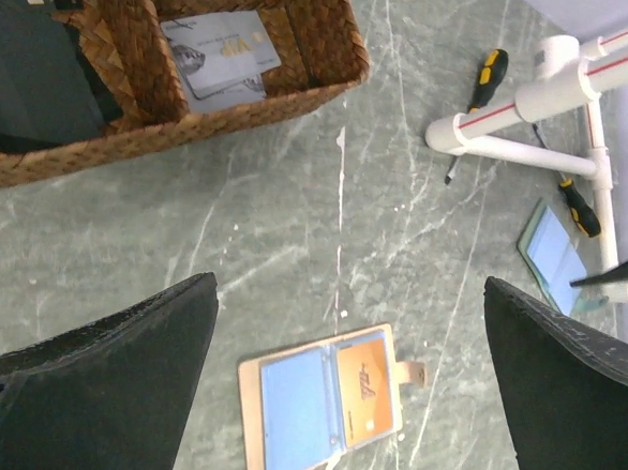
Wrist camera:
[request] The gold VIP card @ (363, 377): how long? Write numbers in words.
[reply] Eighty-nine millimetres
